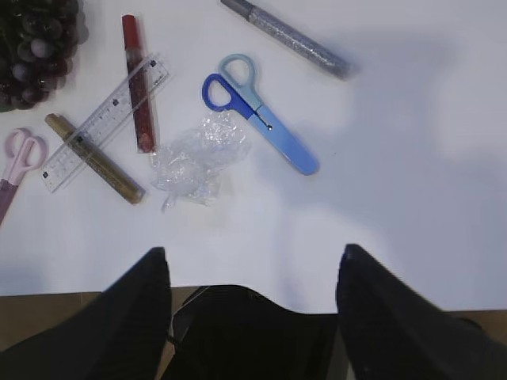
Input: Give the straight-line distance between the plastic sheet seen at (194, 162) and the tool tip. (in mm) Number only.
Output: 213
